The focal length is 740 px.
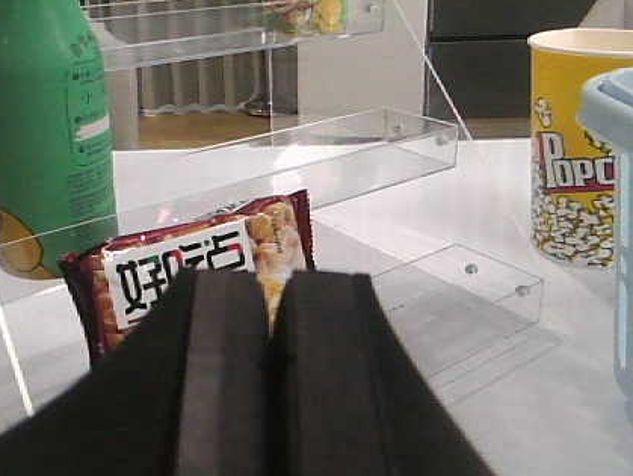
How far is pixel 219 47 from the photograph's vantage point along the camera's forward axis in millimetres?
500

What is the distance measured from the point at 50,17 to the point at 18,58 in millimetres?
25

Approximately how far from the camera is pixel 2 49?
0.334 metres

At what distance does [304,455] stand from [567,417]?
407 mm

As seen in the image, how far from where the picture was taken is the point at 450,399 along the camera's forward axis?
46.3cm

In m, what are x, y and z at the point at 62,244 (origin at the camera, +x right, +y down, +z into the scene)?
(-0.127, 0.003, 0.368)

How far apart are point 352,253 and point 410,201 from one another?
13.5 centimetres

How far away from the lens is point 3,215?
14.46 inches

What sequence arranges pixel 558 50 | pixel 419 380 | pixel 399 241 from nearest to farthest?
pixel 419 380 < pixel 558 50 < pixel 399 241

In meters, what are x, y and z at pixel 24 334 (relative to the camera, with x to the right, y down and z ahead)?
(-0.206, 0.068, 0.527)

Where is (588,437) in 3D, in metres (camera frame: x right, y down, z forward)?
(0.148, 0.107, 0.432)

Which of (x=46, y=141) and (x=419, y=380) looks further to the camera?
(x=46, y=141)

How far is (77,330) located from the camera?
53.3 centimetres

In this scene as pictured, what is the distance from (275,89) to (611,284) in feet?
1.162

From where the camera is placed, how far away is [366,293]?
11.0cm

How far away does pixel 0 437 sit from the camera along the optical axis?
73mm

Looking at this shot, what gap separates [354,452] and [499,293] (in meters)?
0.521

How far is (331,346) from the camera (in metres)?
0.095

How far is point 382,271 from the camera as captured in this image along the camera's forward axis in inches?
24.24

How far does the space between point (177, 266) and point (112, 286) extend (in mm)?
34

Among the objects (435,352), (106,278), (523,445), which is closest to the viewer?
(106,278)

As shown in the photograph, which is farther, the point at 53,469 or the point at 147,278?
the point at 147,278

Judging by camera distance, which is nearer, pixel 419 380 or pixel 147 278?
pixel 419 380
